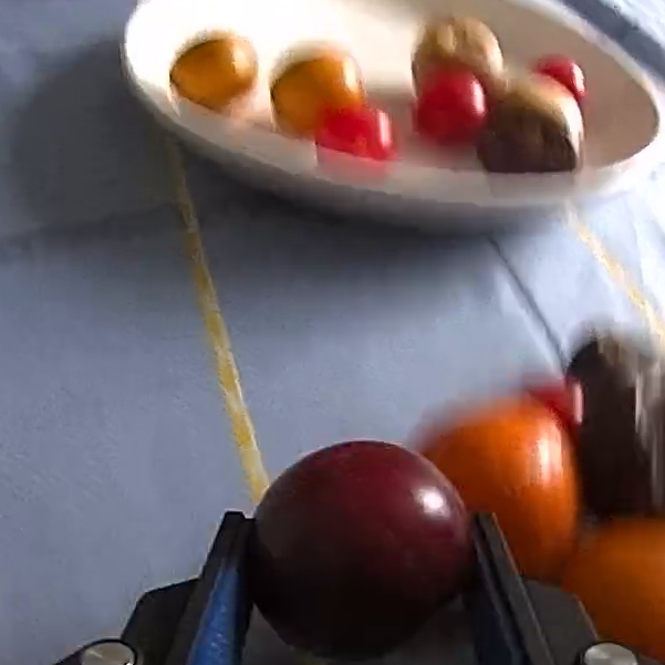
Question: After rotating the photo 90 degrees counterclockwise, is the smooth orange fruit at (645, 582) lower or higher than the purple fruit at (363, 532)?
Answer: Higher

Question: Would choosing the smooth orange fruit at (645, 582) be an error if the request was for whichever of the smooth orange fruit at (645, 582) and the purple fruit at (363, 532) is further left in the image?
Answer: Yes

